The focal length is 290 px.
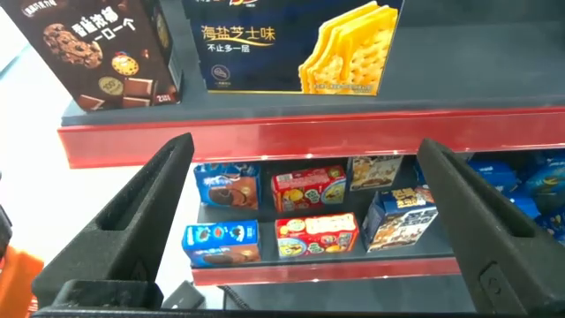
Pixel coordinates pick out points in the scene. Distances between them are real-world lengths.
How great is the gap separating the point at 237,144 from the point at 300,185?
0.331m

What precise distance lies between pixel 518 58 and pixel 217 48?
314 mm

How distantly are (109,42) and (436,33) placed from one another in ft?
1.115

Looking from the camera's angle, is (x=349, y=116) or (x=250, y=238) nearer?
(x=349, y=116)

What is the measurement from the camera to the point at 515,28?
0.347 metres

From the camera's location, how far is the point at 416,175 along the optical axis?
663 mm

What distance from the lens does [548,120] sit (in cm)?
27.2

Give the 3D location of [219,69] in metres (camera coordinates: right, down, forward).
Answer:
(-0.056, -0.083, 0.265)

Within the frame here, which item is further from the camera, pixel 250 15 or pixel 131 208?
pixel 250 15

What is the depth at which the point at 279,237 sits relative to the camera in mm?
531

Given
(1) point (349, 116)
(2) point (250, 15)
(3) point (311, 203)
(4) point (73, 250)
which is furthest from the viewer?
(3) point (311, 203)

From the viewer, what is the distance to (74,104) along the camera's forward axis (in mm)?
278

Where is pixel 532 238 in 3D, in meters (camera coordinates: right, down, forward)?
(0.065, 0.020, 0.074)

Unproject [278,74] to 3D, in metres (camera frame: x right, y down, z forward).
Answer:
(-0.002, -0.078, 0.265)

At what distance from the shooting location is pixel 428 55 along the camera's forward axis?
314 millimetres

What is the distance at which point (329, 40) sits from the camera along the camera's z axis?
232 millimetres

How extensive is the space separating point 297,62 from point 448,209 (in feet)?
0.613

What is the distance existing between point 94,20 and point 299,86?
0.167 m

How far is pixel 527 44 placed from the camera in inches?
12.86

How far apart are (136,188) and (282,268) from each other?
531 mm

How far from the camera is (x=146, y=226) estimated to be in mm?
84

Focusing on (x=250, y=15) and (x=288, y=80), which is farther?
(x=288, y=80)

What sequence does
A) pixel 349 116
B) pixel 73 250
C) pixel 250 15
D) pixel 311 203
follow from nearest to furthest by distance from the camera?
pixel 73 250 < pixel 250 15 < pixel 349 116 < pixel 311 203
